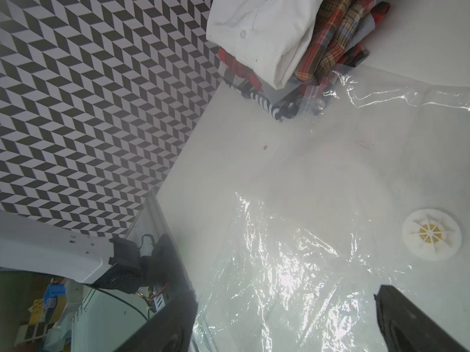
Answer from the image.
lateral correction for the red plaid garment at pixel x=334, y=42 = Right.
the red plaid garment at pixel x=334, y=42 depth along approach from the gripper tips = 288 millimeters.
required vertical fingertip shift to the red plaid garment at pixel x=334, y=42, wrist frame = 127 millimeters up.
